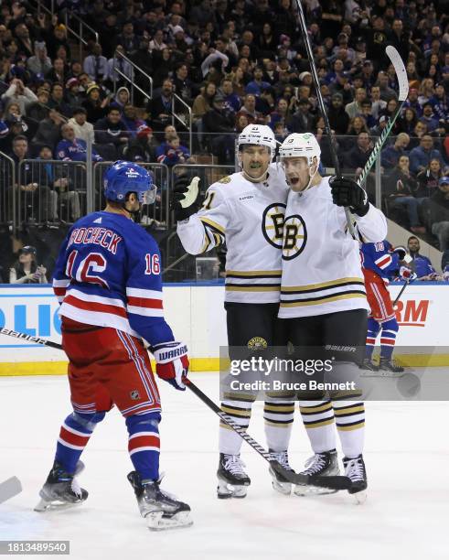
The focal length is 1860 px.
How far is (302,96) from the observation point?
67.1ft

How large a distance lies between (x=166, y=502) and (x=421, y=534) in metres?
0.86

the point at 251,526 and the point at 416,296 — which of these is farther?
the point at 416,296

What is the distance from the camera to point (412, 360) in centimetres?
1605

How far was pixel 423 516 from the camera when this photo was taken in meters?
6.68

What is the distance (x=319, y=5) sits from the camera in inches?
975

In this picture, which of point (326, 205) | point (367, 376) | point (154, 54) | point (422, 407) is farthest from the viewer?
point (154, 54)

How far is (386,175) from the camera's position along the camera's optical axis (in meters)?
16.5

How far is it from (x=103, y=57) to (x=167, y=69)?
0.72 m

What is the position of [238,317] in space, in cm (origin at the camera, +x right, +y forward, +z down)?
(6, 746, 15)

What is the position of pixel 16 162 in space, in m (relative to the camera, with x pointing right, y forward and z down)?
(-1.68, 14.97, -0.95)

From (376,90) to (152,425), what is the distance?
15296 mm

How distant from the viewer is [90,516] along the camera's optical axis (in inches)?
262

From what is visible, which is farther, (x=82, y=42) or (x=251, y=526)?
(x=82, y=42)

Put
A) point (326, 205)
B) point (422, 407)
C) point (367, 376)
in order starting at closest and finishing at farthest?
point (326, 205)
point (422, 407)
point (367, 376)

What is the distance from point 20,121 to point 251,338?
8.81 metres

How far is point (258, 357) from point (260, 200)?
645mm

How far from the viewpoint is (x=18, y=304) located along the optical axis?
1467 centimetres

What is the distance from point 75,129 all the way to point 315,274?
28.8 feet

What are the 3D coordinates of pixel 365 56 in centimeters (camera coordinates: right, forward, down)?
(181, 2382, -287)

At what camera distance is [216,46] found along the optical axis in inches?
863

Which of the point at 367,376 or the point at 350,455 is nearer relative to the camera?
the point at 350,455

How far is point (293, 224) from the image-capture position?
24.5ft
